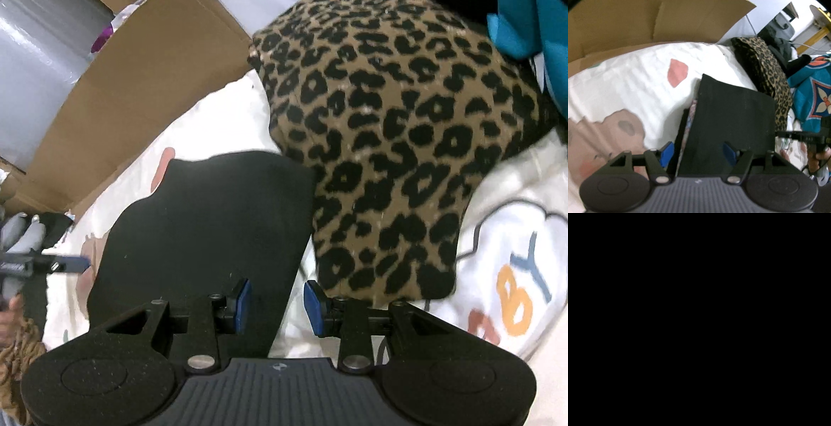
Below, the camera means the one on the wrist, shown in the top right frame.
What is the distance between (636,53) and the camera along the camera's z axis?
0.230 metres

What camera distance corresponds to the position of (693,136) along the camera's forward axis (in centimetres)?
19.3

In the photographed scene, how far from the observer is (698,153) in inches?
7.49

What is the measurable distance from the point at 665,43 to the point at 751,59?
265mm

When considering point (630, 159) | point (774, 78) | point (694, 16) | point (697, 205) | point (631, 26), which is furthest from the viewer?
point (774, 78)

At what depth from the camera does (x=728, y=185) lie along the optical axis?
55mm

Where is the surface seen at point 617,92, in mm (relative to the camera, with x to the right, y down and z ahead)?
(-160, -47, 190)

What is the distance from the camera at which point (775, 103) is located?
12.63 inches

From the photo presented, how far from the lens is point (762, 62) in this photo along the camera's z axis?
0.310 metres

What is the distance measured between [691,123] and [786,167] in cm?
15.6

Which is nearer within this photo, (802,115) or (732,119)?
(732,119)

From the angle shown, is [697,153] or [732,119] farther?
[732,119]

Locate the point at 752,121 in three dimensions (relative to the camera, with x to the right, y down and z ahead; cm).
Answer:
(12.5, 1.3, 26.8)

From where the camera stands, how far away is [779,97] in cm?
32.9

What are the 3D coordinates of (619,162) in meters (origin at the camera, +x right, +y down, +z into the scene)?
(-0.066, 0.038, 0.078)

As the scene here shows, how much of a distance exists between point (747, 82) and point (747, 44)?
5.17 inches

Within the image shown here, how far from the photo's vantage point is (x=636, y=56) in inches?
9.03

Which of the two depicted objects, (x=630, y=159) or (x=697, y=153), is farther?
(x=697, y=153)

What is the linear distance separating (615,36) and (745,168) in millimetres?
335

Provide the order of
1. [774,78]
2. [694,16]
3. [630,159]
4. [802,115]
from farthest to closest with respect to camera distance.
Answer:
1. [802,115]
2. [774,78]
3. [694,16]
4. [630,159]

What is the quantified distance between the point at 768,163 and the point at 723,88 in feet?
0.731

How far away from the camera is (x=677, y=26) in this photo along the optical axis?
0.789 ft

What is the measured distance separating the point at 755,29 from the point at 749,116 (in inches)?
14.90
